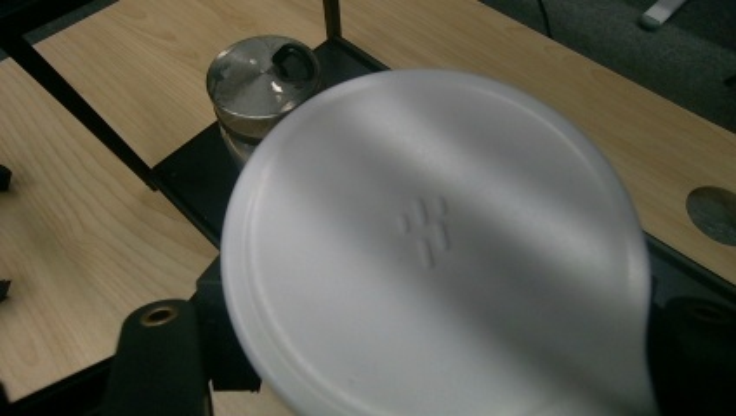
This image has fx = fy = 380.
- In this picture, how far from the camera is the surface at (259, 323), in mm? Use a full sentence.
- The surface at (259, 323) is at a depth of 65 mm.
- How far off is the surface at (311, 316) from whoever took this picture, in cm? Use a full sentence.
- The distance from the camera to the surface at (311, 316) is 6.5 cm.
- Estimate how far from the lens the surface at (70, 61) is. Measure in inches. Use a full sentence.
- The distance between the lens and the surface at (70, 61) is 13.6 in.
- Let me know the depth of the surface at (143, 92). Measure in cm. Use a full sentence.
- The camera sees the surface at (143, 92) at a depth of 32.8 cm.
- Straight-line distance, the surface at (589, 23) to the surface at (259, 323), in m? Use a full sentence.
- The 3D distance between the surface at (589, 23) and the surface at (259, 323) comes to 1.647 m.
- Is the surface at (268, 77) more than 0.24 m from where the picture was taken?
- No
